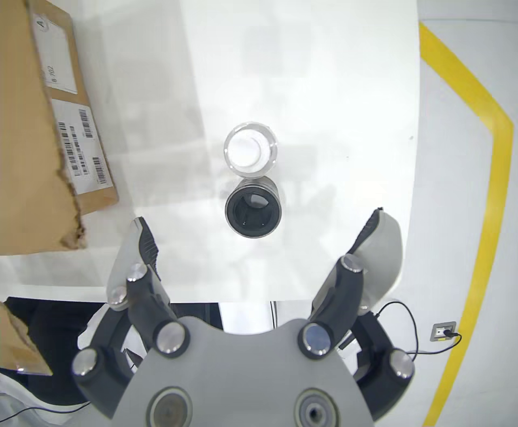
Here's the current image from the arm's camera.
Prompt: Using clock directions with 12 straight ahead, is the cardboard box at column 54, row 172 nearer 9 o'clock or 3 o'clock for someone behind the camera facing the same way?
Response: 9 o'clock

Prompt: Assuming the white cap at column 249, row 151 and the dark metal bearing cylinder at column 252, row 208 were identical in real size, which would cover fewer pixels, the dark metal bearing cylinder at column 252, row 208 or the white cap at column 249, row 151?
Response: the dark metal bearing cylinder

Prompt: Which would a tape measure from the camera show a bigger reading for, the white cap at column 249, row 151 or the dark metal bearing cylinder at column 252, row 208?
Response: the dark metal bearing cylinder

